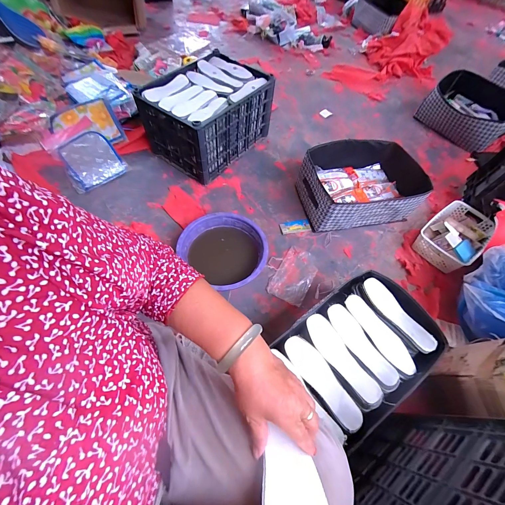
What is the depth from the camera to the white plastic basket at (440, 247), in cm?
100.9
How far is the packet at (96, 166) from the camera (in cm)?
117.8
